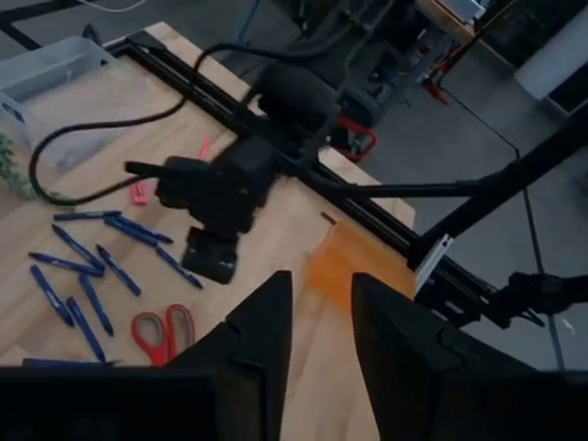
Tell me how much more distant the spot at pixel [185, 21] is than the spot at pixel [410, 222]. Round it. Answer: Compared with the spot at pixel [410, 222], the spot at pixel [185, 21] is farther from the lens by 68 inches.
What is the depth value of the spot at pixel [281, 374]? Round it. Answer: The depth of the spot at pixel [281, 374] is 3 inches.
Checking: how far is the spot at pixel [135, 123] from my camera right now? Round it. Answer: The spot at pixel [135, 123] has a depth from the camera of 27 inches.
